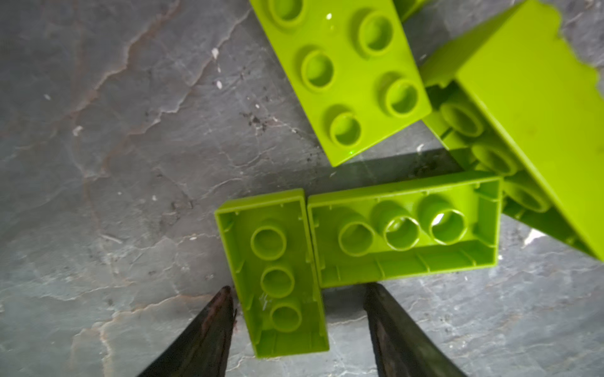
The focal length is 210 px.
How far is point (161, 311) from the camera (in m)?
0.103
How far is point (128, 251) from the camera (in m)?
0.095
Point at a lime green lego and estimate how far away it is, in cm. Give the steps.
Pixel: (338, 42)
Opposite edges: (291, 84), (402, 29)
Size in pixels = √((402 − 291)² + (84 − 29)²) = 124 px
Actual size ≈ 3.2 cm
Distance from the camera = focal length × actual size ÷ size in pixels = 210 × 3.2 ÷ 124 = 5.4 cm
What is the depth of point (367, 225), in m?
0.076
